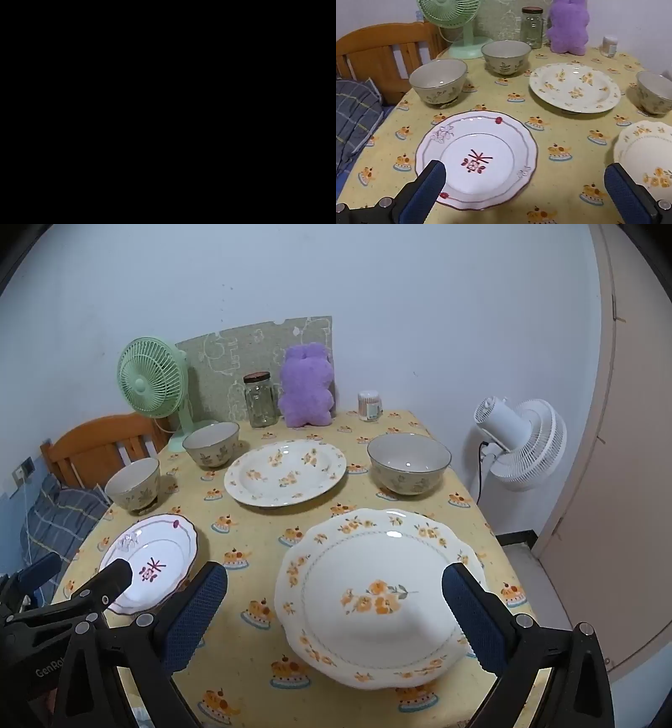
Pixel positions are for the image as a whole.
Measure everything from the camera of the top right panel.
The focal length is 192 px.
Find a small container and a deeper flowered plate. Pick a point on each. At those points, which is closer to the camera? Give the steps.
Small container: pixel (609, 45), depth ≈ 60.1 cm
Deeper flowered plate: pixel (574, 87), depth ≈ 44.7 cm
Comparison: 44.7 < 60.1
Closer to the camera: deeper flowered plate
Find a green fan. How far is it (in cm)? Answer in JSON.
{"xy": [452, 1], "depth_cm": 42.5}
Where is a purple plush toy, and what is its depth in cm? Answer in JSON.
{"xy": [569, 26], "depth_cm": 56.8}
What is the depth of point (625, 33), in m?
0.656
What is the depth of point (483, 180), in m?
0.248
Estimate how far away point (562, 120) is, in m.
0.359
